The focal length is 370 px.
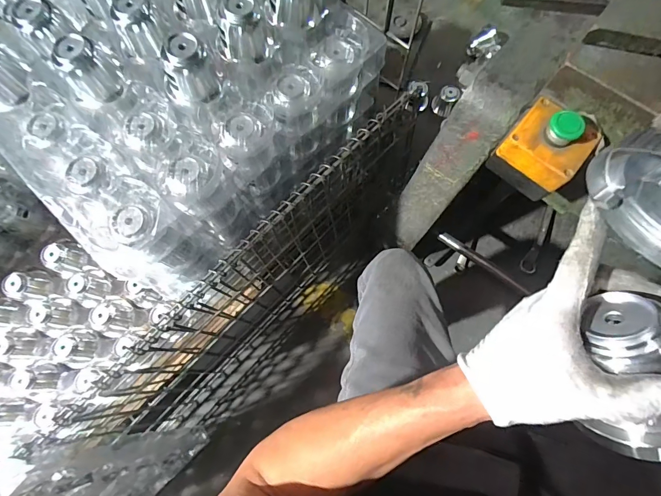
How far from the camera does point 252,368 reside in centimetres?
103.5

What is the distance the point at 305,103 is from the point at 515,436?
0.56 meters

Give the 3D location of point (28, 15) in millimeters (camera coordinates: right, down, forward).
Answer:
(-432, -334, 524)

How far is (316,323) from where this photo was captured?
41.57 inches

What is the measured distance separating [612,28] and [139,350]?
749 millimetres

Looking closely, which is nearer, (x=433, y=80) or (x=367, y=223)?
(x=367, y=223)

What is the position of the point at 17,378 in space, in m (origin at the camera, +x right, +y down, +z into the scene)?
(-0.708, 0.295, 0.827)

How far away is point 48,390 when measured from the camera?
2.778 feet

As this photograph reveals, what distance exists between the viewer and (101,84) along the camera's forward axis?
547 mm

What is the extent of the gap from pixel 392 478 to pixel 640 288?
0.872ft

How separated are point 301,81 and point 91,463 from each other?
2.592 feet

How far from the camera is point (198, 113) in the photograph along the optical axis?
548 millimetres

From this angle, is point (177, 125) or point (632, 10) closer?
point (632, 10)

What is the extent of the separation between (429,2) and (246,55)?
3.568 ft

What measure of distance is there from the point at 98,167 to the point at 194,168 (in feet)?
0.46

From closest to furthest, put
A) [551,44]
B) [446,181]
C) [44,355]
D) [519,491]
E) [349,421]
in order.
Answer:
[349,421], [519,491], [551,44], [446,181], [44,355]

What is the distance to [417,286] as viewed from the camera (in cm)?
58.3

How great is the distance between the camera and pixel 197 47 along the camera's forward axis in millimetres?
511

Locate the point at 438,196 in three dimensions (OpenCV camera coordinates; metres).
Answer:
(0.220, -0.106, 0.744)

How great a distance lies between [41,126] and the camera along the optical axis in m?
0.56

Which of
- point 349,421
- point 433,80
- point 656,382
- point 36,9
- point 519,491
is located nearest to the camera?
point 656,382

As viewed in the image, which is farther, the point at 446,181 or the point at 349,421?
the point at 446,181

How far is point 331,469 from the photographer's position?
0.985ft
